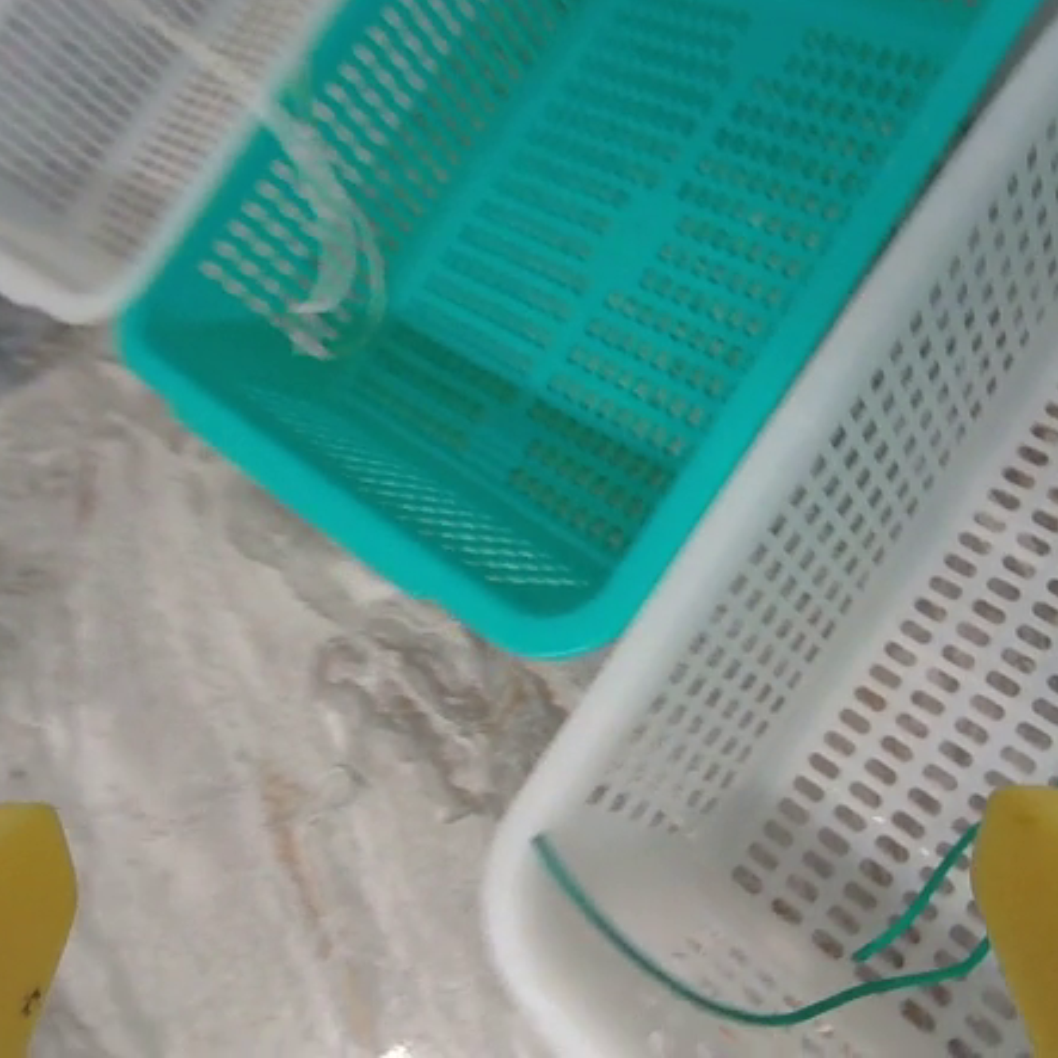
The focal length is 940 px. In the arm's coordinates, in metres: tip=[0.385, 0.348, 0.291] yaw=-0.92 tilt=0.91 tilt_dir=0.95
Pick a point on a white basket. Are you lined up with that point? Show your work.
White basket: pixel (1011, 478)
Where the gripper would land if it went straight down: (801, 871)
Offset right in the image ~ 0.091 m
Offset up in the image ~ 0.127 m
Image right, in the arm's axes = (cos(yaw), sin(yaw)) = (cos(-0.92), sin(-0.92)) = (0.606, -0.796)
Image up, in the arm's axes = (-sin(yaw), cos(yaw)) = (0.796, 0.606)
Move = offset right * image right + offset up * image up = 0.091 * (0.606, -0.796) + 0.127 * (0.796, 0.606) = (0.156, 0.005) m
Goal = tip + move = (0.385, 0.348) + (0.156, 0.005) = (0.541, 0.353) m
Length of the move = sqrt(0.156**2 + 0.005**2) = 0.156 m
Lined up (within 0.02 m)? 0.156 >= 0.02, so no
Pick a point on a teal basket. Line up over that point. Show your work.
Teal basket: pixel (634, 139)
Where the gripper would land if it went straight down: (801, 871)
Offset right in the image ~ -0.031 m
Offset up in the image ~ 0.323 m
Image right, in the arm's axes = (cos(yaw), sin(yaw)) = (cos(-0.92), sin(-0.92)) = (0.606, -0.796)
Image up, in the arm's axes = (-sin(yaw), cos(yaw)) = (0.796, 0.606)
Move = offset right * image right + offset up * image up = -0.031 * (0.606, -0.796) + 0.323 * (0.796, 0.606) = (0.238, 0.220) m
Goal = tip + move = (0.385, 0.348) + (0.238, 0.220) = (0.623, 0.568) m
Length of the move = sqrt(0.238**2 + 0.220**2) = 0.324 m
Lined up before the move (within 0.02 m)? 0.324 >= 0.02, so no
